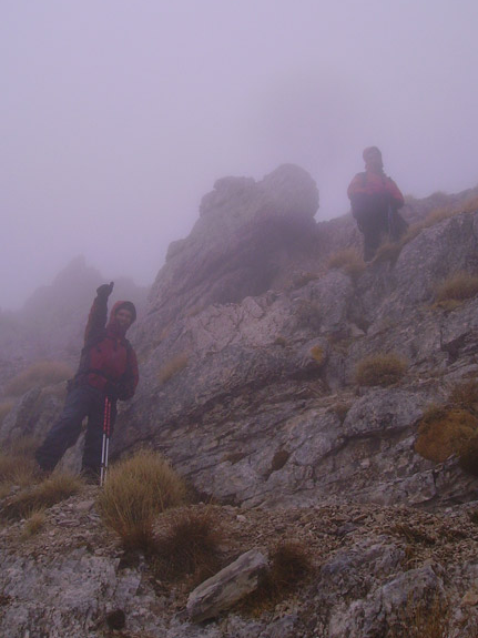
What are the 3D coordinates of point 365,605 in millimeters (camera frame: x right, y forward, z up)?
(1235, 4761, -2757)

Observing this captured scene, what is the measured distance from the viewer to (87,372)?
42.4ft

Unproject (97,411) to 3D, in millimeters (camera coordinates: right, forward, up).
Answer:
(-3543, 12528, -2286)

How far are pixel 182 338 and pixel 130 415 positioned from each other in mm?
3898

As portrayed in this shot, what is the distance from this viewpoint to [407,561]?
5.12 meters

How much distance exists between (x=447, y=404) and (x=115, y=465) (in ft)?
22.6

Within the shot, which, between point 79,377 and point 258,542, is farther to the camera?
point 79,377

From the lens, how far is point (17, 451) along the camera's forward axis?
48.0 ft

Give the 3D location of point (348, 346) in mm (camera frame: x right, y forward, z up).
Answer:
(2855, 12301, -701)

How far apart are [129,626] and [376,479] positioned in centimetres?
392

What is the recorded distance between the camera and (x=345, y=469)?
8053 millimetres

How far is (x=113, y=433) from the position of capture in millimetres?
13121

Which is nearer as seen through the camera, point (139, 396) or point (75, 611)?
point (75, 611)

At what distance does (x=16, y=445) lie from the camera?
49.0 ft

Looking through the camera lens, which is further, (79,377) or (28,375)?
(28,375)

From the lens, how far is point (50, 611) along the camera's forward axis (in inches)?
230

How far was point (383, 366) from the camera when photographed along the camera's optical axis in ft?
33.3

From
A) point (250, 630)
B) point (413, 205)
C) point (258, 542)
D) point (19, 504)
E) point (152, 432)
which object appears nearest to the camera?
point (250, 630)

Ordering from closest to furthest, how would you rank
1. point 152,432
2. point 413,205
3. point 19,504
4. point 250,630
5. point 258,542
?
point 250,630 < point 258,542 < point 19,504 < point 152,432 < point 413,205

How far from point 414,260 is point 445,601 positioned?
1085cm

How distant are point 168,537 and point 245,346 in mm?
6539

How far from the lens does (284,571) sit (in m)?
5.53

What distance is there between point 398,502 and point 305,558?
1.84m
